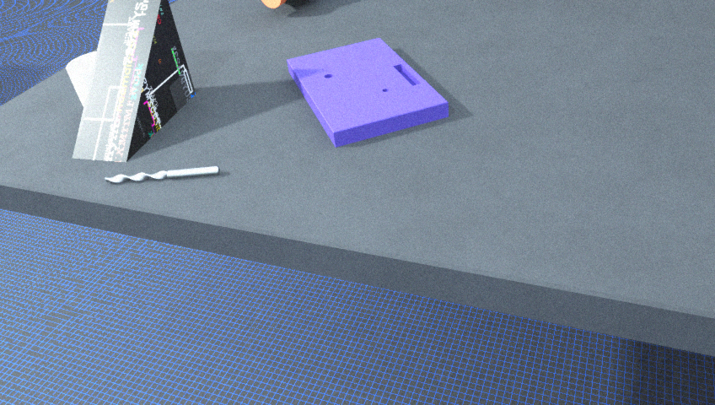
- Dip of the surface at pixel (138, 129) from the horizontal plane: 90°
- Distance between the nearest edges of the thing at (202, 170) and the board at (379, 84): 3.3 inches
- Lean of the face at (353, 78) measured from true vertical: 90°
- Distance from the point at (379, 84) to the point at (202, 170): 6.3 inches
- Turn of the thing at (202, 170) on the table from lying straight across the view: 1°
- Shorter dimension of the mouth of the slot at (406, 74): 0.3 inches
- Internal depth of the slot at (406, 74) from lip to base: 0.3 inches
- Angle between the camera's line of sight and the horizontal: 37°
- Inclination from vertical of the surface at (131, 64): 49°
